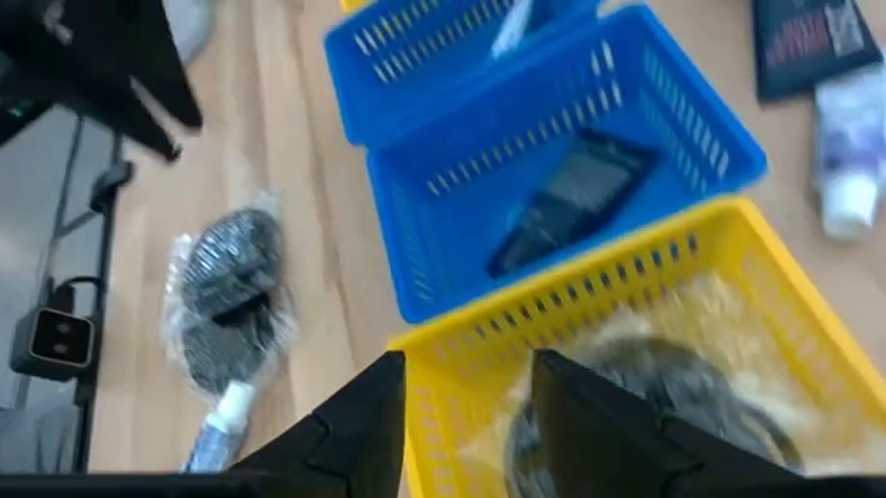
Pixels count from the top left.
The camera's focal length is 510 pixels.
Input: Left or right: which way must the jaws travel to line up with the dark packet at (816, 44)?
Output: right
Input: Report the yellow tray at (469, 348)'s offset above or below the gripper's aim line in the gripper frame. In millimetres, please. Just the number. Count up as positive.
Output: -51
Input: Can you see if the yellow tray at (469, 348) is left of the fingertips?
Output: no
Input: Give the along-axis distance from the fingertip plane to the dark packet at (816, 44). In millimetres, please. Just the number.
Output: 162
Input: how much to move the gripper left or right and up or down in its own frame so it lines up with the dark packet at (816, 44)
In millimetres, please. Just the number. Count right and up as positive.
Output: (175, 78)
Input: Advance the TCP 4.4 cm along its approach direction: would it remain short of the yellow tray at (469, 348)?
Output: yes
